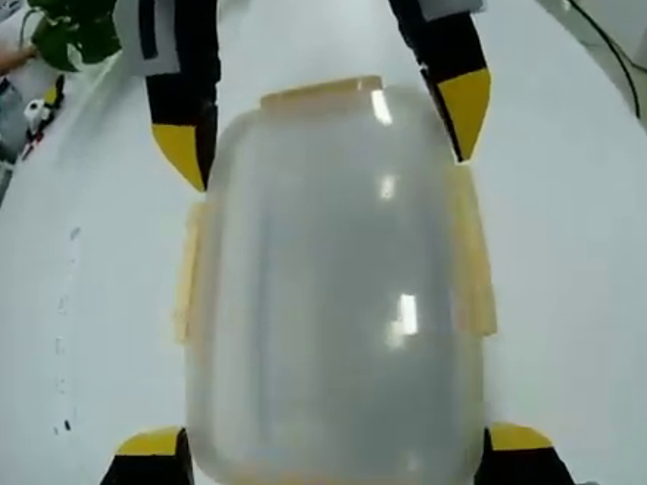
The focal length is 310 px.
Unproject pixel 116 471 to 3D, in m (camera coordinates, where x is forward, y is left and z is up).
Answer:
(0.055, 0.060, -0.061)

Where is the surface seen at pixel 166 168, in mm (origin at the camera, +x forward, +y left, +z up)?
(260, 145, 73)

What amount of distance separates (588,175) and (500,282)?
120 mm

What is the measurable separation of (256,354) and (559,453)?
0.179 metres

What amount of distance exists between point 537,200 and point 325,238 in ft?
0.464

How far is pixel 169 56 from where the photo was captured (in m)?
0.093

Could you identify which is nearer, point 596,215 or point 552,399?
point 552,399

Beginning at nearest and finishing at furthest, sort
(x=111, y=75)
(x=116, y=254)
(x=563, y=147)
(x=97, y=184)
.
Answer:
(x=563, y=147), (x=116, y=254), (x=97, y=184), (x=111, y=75)

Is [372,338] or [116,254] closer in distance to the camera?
[372,338]

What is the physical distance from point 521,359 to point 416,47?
0.518 ft

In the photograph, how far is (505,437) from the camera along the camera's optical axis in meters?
0.072

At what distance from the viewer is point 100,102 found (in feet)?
1.330

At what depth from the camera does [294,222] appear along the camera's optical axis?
5.91 inches

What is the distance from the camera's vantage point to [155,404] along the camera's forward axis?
0.176m

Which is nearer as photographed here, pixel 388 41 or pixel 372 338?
pixel 372 338

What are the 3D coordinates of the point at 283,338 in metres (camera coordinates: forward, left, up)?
(0.133, 0.018, -0.042)

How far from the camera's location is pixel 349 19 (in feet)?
0.959

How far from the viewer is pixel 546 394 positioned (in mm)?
124

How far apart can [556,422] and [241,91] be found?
1.180 feet

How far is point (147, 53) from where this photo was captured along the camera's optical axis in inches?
3.56

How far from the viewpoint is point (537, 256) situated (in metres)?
0.155

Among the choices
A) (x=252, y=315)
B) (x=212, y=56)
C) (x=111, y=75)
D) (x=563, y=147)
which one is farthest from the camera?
(x=111, y=75)

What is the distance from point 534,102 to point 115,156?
16.95 inches
